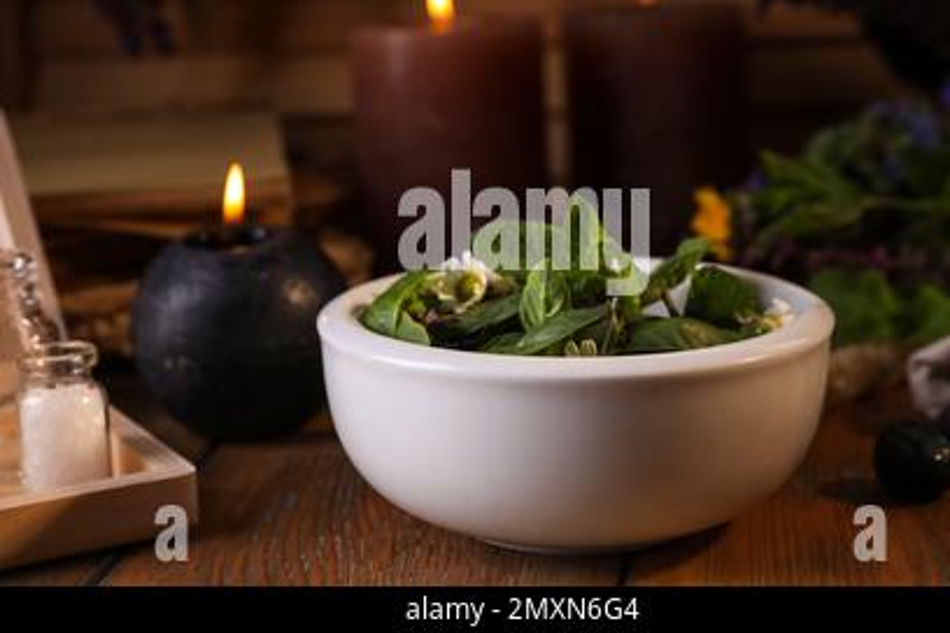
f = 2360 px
How wide does the hand have to open to take the brown pillar candle seen at column 443, row 112 in cm? A rough figure will do. Reply in plain English.
About 8 cm.
From the image, estimate how long the white ceramic dish really is. (Unit: cm) A rough figure will do. Reply in plain English.
Approximately 12 cm.
Who's closer to the camera, the small dark stone seen at column 916, row 461 or the brown pillar candle seen at column 443, row 112? Reply in plain English.
The small dark stone.
